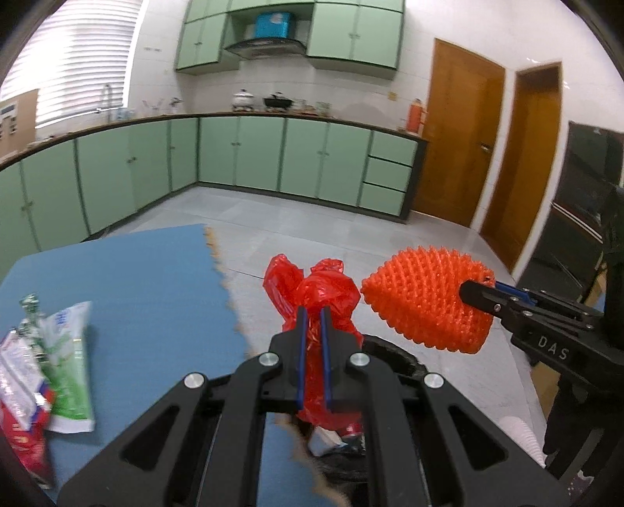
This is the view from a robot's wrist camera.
**Question:** which one is more distant the blue table at (148, 281) or the crumpled red plastic bag at (312, 293)
**Answer:** blue table

**Question:** Along the viewing direction, how far away is point (479, 336)? In inches, please. Leave out the unit.
**Answer:** 5.3

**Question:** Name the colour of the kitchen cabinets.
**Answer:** The kitchen cabinets are light green.

**Question:** Between the black trash bin at (394, 353) and point (390, 188), which is at greater depth?
**Answer:** point (390, 188)

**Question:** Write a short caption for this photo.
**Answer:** Gripper holding a red bag in a kitchen

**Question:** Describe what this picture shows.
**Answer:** A black gripper holds a crumpled red plastic bag over a black-lined bin beside a blue-covered table, while another gripper with a bumpy orange item is at the right, in a kitchen with green cabinets.

